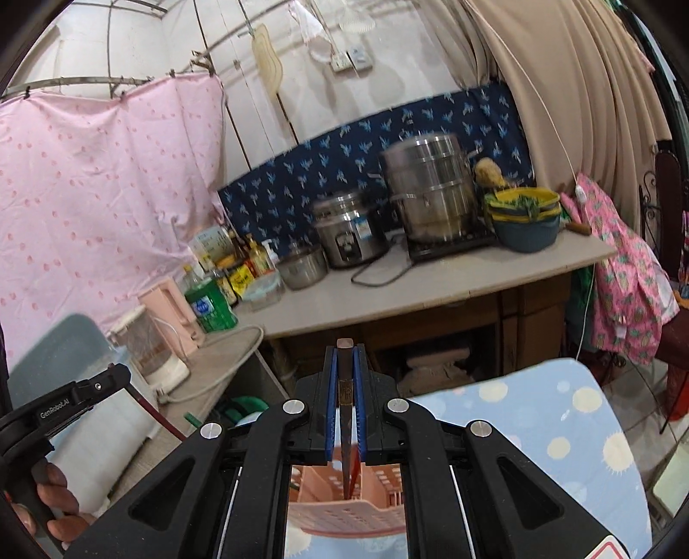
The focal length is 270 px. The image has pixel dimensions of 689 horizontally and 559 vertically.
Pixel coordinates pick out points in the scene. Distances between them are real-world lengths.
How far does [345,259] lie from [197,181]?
0.78m

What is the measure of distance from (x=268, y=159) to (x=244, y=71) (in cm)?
57.0

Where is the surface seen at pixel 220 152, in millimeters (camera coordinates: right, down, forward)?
(-652, -707, 1139)

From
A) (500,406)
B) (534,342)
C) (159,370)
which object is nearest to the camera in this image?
(500,406)

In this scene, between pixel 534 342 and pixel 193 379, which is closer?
pixel 193 379

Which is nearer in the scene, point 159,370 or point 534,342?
point 159,370

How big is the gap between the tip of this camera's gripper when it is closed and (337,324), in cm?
55.3

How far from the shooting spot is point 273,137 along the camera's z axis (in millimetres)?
1123

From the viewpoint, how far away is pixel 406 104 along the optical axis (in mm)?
871

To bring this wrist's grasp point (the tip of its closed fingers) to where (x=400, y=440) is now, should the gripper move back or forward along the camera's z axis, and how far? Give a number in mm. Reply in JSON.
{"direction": "back", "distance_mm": 64}

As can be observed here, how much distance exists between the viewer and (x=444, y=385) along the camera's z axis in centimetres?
105.0

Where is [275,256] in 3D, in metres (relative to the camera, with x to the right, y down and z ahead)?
(-0.333, -0.155, 1.220)

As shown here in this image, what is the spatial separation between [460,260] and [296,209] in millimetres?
781

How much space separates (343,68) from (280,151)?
0.51m

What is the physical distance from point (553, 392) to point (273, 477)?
1.408 feet

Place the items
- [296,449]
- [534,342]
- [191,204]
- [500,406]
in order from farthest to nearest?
[191,204] > [534,342] > [500,406] > [296,449]

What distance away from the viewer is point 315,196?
1137 mm

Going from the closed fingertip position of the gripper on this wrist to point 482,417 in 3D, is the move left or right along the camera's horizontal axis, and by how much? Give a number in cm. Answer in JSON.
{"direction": "right", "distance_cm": 19.9}

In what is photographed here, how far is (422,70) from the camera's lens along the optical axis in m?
0.87

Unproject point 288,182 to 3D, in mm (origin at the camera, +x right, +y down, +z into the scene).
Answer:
(-262, -480, 1123)

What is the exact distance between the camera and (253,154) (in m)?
1.17

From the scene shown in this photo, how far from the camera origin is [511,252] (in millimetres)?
662

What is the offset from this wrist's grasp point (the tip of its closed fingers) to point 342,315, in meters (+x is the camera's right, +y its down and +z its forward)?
(-0.012, 0.032, 0.562)

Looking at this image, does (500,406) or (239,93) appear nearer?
(500,406)

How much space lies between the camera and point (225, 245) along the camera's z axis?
1.21 m

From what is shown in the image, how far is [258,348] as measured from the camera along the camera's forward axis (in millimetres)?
801

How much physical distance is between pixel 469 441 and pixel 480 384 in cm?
39.1
